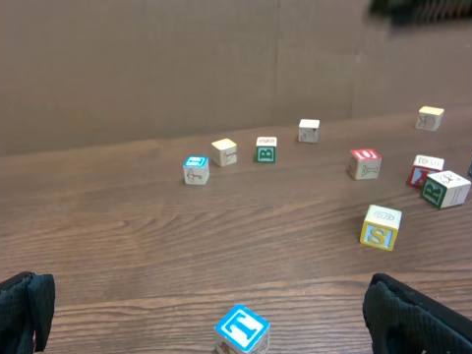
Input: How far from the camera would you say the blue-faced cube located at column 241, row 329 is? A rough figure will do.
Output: 23 centimetres.
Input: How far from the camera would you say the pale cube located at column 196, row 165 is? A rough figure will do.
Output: 45 centimetres.
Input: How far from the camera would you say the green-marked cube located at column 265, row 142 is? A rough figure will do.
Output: 49 centimetres.
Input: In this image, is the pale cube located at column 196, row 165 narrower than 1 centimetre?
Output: No.
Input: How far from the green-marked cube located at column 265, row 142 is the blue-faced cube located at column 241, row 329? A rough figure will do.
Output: 32 centimetres.
